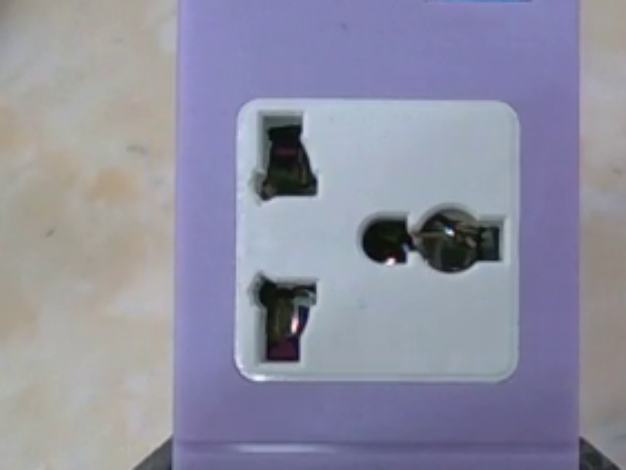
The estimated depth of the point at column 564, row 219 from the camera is 4.4 inches.
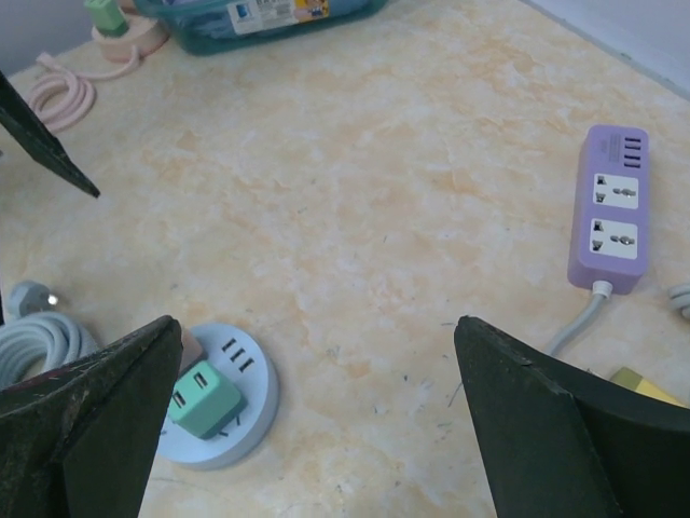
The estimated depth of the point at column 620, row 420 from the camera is 2.7 inches.
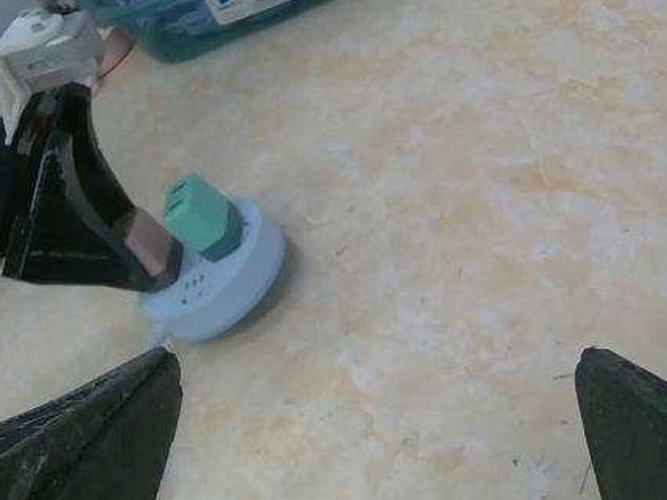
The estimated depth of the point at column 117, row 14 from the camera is 25.6 inches.
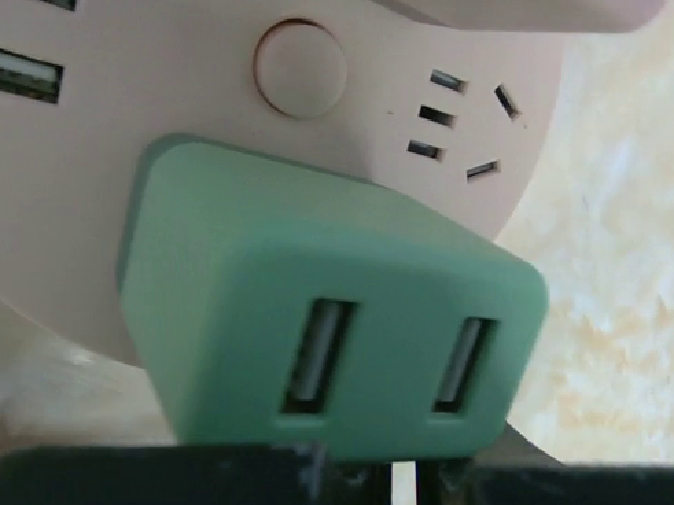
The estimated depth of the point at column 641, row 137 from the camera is 7.3 inches.
